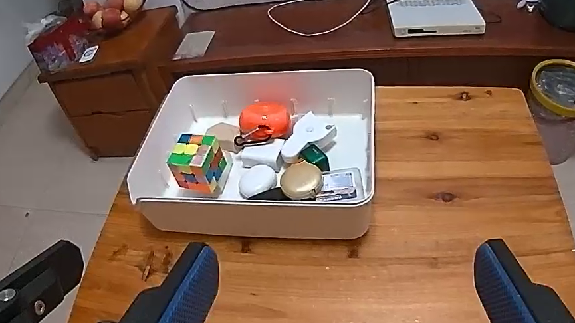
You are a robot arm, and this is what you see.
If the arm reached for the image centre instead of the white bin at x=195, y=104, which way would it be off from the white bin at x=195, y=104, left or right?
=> right
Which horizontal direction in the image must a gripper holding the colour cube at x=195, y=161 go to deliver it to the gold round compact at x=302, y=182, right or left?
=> right
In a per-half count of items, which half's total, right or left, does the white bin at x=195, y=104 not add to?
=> right
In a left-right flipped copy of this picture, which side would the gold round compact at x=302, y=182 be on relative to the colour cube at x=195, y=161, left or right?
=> left
